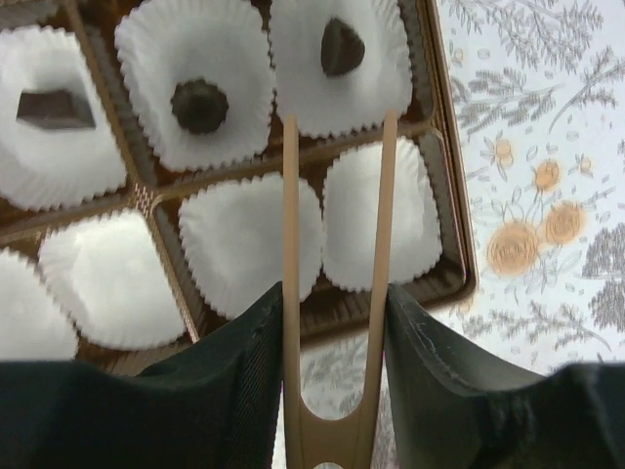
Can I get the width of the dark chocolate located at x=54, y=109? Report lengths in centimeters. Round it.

2 centimeters

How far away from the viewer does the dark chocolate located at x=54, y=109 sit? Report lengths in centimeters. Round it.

21 centimeters

